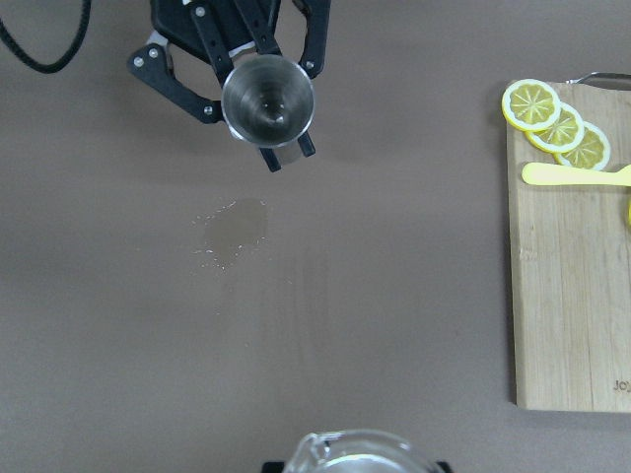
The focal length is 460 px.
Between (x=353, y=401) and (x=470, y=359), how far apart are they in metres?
0.120

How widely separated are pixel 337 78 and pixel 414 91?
8.4 centimetres

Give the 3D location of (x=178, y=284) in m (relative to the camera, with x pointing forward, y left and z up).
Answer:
(0.443, 0.134, -0.048)

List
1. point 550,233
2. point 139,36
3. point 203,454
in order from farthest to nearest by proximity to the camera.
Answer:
point 139,36 → point 550,233 → point 203,454

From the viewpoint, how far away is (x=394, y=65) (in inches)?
19.45

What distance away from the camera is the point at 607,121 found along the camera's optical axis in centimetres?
46.8

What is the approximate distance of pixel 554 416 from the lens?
0.430 m

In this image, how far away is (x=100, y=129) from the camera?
18.52 inches

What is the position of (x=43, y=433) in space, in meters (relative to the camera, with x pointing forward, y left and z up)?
(0.414, 0.249, -0.181)

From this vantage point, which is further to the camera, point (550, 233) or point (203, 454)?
point (550, 233)

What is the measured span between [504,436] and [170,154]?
0.426 meters

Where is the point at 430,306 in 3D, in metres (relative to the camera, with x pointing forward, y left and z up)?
(0.446, -0.111, -0.070)

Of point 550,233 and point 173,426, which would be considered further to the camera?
point 550,233

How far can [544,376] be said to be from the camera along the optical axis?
0.420 m

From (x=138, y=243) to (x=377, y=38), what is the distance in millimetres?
333

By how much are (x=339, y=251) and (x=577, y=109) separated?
0.939 ft

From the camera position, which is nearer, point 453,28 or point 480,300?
point 480,300

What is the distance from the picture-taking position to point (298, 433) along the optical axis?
42.1cm

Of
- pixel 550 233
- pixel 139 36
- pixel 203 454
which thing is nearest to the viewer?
pixel 203 454

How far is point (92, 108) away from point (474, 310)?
441 mm

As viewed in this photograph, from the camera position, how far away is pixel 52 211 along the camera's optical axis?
45.2cm

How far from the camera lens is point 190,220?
1.494 ft

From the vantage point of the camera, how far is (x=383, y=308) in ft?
1.458
